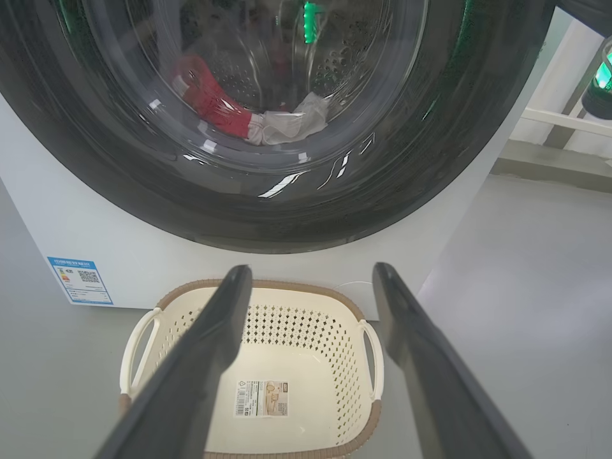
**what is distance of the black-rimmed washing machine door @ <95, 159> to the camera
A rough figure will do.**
The camera is separated from the black-rimmed washing machine door @ <95, 159> by 32 centimetres.

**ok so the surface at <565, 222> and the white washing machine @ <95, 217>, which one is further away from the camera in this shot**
Of the surface at <565, 222> and the white washing machine @ <95, 217>, the more remote from the camera is the surface at <565, 222>.

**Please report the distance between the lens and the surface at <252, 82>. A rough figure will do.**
From the lens, the surface at <252, 82> is about 40 centimetres away.

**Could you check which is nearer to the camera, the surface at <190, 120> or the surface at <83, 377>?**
Comparing how far the surface at <190, 120> and the surface at <83, 377> are from the camera, the nearer is the surface at <190, 120>.

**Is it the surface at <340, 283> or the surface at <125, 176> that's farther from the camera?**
Of the surface at <340, 283> and the surface at <125, 176>, the more remote from the camera is the surface at <340, 283>.

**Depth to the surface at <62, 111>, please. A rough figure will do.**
The surface at <62, 111> lies at roughly 30 centimetres from the camera.

